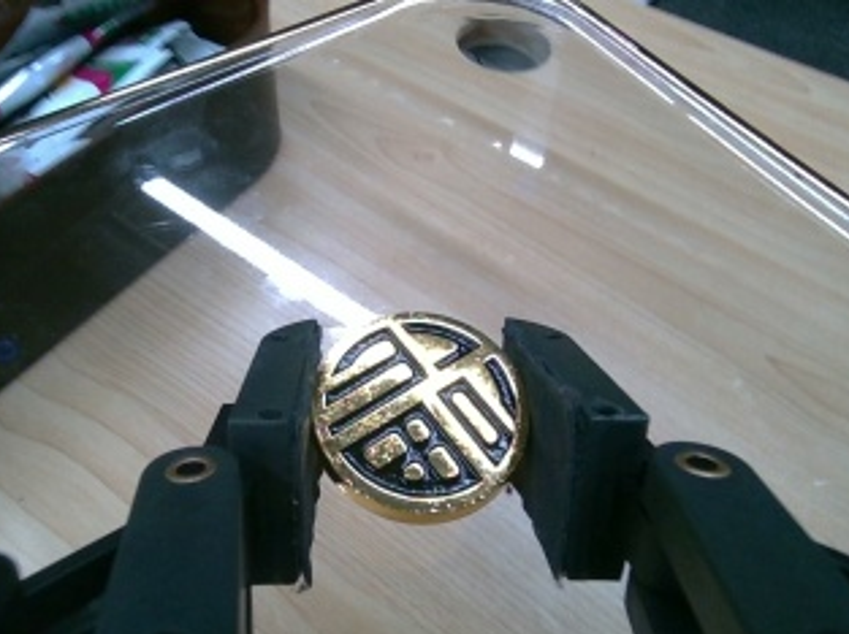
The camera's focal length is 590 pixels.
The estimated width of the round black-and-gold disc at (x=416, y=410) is 3 cm.
